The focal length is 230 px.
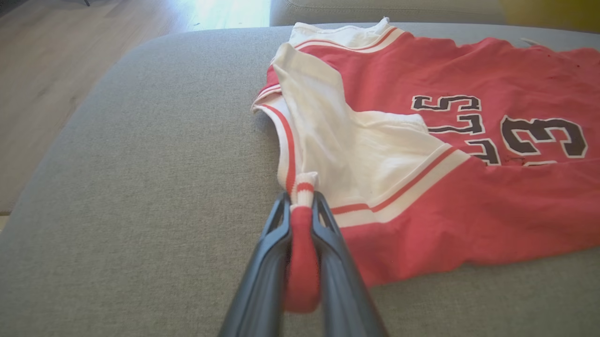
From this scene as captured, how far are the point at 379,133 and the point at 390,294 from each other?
0.113 metres

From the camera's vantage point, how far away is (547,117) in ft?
0.642

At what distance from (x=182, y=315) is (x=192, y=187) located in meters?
0.083

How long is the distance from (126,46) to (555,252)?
149.4 centimetres

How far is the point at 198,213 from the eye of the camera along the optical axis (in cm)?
15.6

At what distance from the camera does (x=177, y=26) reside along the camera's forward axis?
1.158 metres

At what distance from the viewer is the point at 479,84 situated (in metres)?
0.220

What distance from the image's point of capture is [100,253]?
14.4cm

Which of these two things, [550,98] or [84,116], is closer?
[550,98]

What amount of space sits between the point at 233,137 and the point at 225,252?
0.095 metres

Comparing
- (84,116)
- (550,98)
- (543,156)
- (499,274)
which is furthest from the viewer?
(84,116)

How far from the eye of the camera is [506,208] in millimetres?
141

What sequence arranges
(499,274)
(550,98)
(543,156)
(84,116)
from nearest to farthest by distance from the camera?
(499,274) → (543,156) → (550,98) → (84,116)

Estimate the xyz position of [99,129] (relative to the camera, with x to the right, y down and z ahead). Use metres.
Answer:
(-0.193, -0.047, 0.213)

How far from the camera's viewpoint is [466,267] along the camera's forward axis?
13.8cm

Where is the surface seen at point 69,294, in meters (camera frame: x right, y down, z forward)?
(-0.142, 0.071, 0.132)

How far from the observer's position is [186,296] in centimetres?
13.1

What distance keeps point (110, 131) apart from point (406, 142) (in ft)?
0.850

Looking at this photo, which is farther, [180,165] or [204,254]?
[180,165]

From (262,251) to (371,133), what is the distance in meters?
0.139

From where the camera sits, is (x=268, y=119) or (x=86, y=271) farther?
(x=268, y=119)

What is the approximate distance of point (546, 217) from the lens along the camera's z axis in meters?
0.137

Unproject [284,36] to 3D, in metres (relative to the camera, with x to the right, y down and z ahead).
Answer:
(-0.022, -0.193, 0.308)
